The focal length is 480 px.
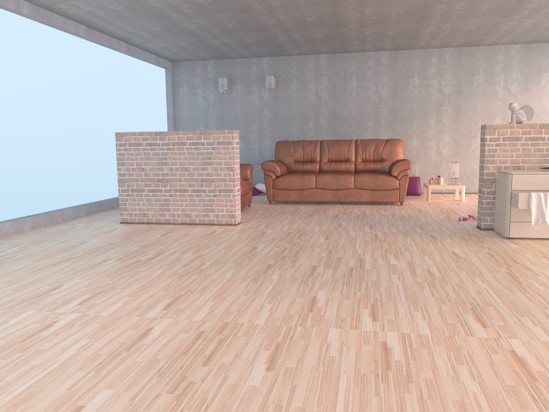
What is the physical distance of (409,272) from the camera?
10.8 feet

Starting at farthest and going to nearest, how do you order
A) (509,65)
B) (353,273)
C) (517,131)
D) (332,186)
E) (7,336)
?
1. (509,65)
2. (332,186)
3. (517,131)
4. (353,273)
5. (7,336)

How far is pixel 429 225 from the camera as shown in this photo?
17.0 feet

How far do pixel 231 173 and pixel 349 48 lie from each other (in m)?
3.93

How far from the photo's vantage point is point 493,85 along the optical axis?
26.1 ft

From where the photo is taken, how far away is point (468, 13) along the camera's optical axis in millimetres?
5906

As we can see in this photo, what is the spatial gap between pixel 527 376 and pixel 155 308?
1.82 meters

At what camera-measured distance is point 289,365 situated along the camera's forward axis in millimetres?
1921

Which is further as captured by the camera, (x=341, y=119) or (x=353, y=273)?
(x=341, y=119)

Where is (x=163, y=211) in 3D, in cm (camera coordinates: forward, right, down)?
(544, -127, 6)

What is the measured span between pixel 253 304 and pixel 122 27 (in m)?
5.04

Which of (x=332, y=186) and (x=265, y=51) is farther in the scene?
(x=265, y=51)

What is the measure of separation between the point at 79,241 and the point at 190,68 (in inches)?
207

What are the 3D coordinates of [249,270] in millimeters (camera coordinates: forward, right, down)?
(3390, -178, 461)

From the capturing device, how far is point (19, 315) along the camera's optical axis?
2542mm

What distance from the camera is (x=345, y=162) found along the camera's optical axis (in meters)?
7.52

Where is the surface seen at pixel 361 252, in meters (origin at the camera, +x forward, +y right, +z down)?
(3.89, 0.71, 0.38)

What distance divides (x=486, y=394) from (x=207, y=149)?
13.4 feet

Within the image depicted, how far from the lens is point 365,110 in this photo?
27.6ft

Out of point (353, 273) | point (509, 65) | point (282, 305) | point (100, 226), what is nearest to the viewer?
point (282, 305)

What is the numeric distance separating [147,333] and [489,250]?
2.91 m

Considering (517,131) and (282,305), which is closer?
(282,305)

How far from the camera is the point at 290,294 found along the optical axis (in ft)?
9.31
